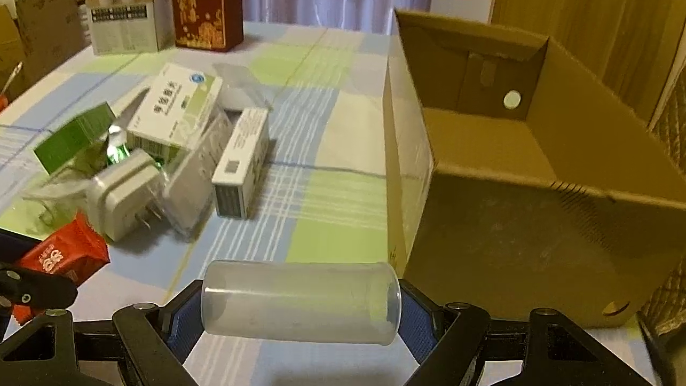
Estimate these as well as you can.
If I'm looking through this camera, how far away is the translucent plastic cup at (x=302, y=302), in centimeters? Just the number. 12.4
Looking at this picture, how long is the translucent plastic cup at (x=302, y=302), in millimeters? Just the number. 64
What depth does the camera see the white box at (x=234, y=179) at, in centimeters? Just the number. 32.0
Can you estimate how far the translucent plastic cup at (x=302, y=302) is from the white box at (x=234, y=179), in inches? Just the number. 8.2
